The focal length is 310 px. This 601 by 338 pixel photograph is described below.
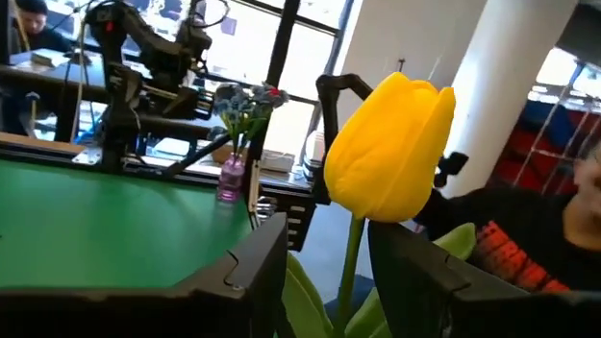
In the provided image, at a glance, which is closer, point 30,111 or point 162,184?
point 162,184

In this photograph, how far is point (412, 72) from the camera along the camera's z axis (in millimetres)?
3318

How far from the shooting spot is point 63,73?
106.5 centimetres

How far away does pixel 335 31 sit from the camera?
3.341 metres

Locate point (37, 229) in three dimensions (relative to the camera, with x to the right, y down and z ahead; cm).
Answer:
(-47.4, 10.9, 55.8)

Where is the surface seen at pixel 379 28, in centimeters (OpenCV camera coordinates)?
(80.6, -143.9, 316.8)

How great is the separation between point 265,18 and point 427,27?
1.642 m

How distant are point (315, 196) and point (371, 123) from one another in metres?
0.955

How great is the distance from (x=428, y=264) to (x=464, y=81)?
3.262 m

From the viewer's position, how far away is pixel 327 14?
324.2 cm

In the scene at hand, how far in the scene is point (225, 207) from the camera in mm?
831

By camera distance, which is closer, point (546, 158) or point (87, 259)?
point (87, 259)

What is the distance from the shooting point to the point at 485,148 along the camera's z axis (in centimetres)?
277.4

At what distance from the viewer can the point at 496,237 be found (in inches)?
23.82

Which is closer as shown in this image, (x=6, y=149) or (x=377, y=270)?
(x=377, y=270)

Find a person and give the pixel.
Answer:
[568,234]

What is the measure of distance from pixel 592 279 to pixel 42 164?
3.824 ft

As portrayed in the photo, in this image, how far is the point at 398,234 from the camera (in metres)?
0.083
